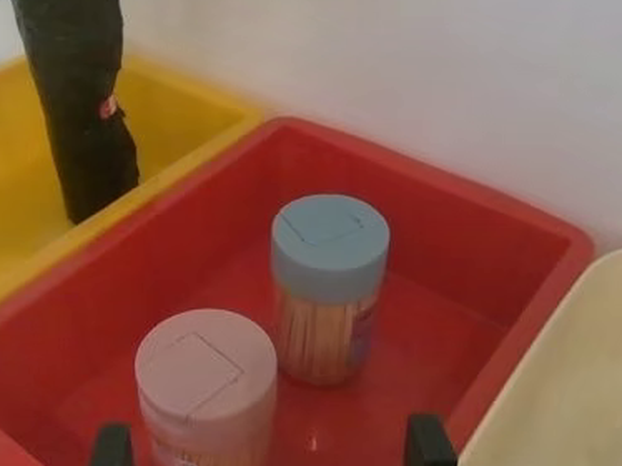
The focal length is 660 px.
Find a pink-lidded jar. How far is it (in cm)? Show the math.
Position in the image: (205, 413)
Endpoints: (143, 421), (277, 404)
Size in the image = sqrt((277 - 143)^2 + (421 - 404)^2) = 135 px
Real size ≈ 4.6 cm
Distance = focal length * real size / size in the image = 660 * 4.6 / 135 = 22.5 cm
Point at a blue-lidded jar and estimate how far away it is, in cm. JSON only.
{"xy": [330, 285], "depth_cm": 26.6}
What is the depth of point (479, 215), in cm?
31.4
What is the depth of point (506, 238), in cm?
31.1
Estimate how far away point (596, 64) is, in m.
0.269
